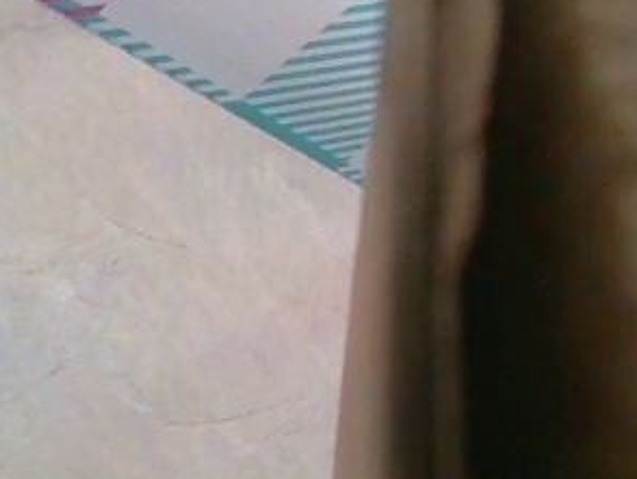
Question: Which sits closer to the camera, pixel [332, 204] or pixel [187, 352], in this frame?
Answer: pixel [187, 352]

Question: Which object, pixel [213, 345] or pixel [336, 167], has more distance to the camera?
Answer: pixel [336, 167]

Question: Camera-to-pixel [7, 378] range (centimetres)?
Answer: 20.4 cm

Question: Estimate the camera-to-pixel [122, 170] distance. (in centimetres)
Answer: 29.2 cm

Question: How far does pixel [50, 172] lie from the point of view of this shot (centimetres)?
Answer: 26.1 cm

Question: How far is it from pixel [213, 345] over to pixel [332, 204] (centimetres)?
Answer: 15.5 cm

